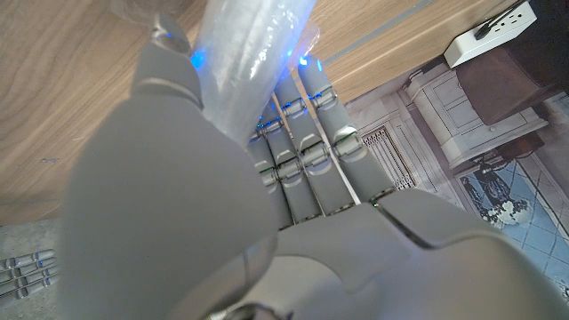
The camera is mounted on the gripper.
- Find the depth of the surface at (356, 92). Measure in metres. Use a full sentence.
- Measured from the camera, the surface at (356, 92) is 0.575 m away.
- Find the depth of the surface at (459, 76). Measure in metres. Use a full sentence.
- Measured from the camera, the surface at (459, 76) is 0.528 m away.
- Find the depth of the surface at (81, 32). Measure in metres. Use a full sentence.
- Measured from the camera, the surface at (81, 32) is 0.189 m away.
- Find the depth of the surface at (493, 52). Measure in metres. Use a full sentence.
- Measured from the camera, the surface at (493, 52) is 0.507 m away.
- Find the depth of the surface at (49, 76). Measure in metres. Use a full sentence.
- Measured from the camera, the surface at (49, 76) is 0.218 m away.
- Find the depth of the surface at (452, 191). Measure in metres. Use a full sentence.
- Measured from the camera, the surface at (452, 191) is 0.524 m away.
- What's the range from the camera to the surface at (87, 132)? Measure in metres. Use a full sentence.
- Looking through the camera, the surface at (87, 132) is about 0.324 m away.
